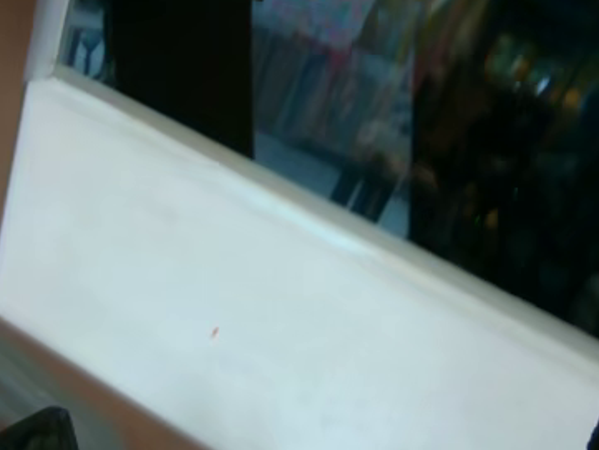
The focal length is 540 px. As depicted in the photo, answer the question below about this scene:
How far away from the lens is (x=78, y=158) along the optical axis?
714 millimetres

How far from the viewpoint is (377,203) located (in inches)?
25.06

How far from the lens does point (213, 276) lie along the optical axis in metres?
0.682

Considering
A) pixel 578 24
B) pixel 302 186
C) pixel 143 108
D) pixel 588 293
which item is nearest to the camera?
pixel 578 24

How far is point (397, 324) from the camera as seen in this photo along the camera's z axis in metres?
0.610

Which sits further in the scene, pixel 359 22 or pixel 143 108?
pixel 143 108

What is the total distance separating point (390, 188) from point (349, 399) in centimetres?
26.2

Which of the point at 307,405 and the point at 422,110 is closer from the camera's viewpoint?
the point at 422,110

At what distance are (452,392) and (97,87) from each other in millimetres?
588

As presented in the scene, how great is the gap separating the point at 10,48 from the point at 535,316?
686mm

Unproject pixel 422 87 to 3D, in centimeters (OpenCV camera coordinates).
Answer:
(13.5, -15.0, 58.9)

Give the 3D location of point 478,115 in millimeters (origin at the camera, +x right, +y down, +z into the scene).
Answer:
(193, -118, 575)

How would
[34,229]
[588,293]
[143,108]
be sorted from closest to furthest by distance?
[588,293]
[143,108]
[34,229]

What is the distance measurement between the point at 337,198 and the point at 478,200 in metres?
0.165

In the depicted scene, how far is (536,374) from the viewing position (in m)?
0.565

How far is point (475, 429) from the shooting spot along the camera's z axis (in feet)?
1.977

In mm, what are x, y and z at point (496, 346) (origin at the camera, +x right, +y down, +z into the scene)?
(217, 133, 574)

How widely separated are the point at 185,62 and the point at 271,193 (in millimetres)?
200

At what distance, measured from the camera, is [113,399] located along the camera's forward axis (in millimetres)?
762

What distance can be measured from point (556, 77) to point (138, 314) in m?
0.586

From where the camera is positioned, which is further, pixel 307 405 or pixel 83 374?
pixel 83 374

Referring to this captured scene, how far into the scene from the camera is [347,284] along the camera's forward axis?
24.44 inches

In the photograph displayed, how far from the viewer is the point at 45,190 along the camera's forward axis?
745 millimetres
